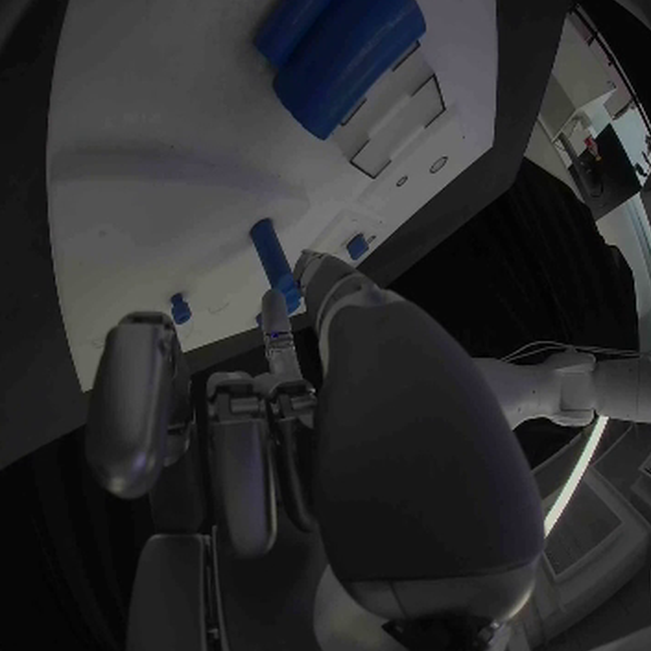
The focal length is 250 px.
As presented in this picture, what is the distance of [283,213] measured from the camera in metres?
0.16

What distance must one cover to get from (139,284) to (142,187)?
5.8 cm

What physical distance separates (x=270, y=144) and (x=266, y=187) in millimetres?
21

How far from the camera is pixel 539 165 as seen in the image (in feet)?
3.35

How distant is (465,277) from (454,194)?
916 millimetres

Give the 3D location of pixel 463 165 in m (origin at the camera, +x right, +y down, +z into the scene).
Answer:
(0.181, -0.175, 0.275)

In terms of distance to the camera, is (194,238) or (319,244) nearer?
(194,238)

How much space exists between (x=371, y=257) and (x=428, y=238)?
0.739ft

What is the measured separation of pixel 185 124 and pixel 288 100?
0.148 ft

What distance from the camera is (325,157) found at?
0.516 ft

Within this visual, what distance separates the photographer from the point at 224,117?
3.69 inches

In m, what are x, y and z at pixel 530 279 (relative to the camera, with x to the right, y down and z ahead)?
(1.099, -0.220, 1.054)

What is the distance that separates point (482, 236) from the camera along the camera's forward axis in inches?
44.07

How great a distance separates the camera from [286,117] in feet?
0.37

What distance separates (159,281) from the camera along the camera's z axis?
0.13 meters

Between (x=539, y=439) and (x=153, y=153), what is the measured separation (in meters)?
1.85

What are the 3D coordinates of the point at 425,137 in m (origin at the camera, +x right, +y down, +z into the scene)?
(0.083, -0.131, 0.181)

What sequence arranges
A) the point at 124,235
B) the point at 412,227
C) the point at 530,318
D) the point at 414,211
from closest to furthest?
the point at 124,235 → the point at 414,211 → the point at 412,227 → the point at 530,318

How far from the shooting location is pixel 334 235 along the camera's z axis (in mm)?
266

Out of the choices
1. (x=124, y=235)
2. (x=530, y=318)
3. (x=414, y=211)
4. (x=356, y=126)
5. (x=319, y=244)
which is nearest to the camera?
(x=124, y=235)

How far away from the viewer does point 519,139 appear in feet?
0.94

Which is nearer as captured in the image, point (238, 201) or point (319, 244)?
point (238, 201)

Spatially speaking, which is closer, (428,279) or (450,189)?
(450,189)
